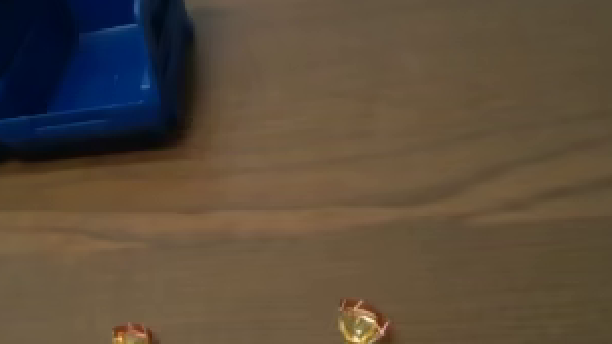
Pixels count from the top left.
### Estimate how far from the lens the point at (366, 255) is. Answer in inches. Reply in plain English.
The camera depth at the point at (366, 255) is 11.4 inches.

### What's the depth of the point at (131, 82) in this frame (inches)? Reply in plain English.
In camera coordinates, the point at (131, 82) has a depth of 16.1 inches.

### Tell me which of the point at (513, 72) and the point at (594, 212) is more distant from the lens. Reply in plain English.
Ranking the point at (513, 72) and the point at (594, 212) by depth, the farther comes out as the point at (513, 72).

### How far is the point at (594, 212) located from the point at (139, 62) (inches)? Reply in plain English.
The straight-line distance between the point at (594, 212) and the point at (139, 62) is 10.7 inches.

### Distance between the point at (263, 169) and the point at (513, 72) please
Answer in inches. Reply in plain English.
From the point at (263, 169) to the point at (513, 72) it is 5.7 inches.

### I want to know how far the point at (31, 190) is from the point at (131, 82). Answer in inches. Reply in plain English.
Going straight from the point at (31, 190) to the point at (131, 82) covers 4.0 inches.

### The point at (263, 169) is less than 10 inches from camera, true?
no

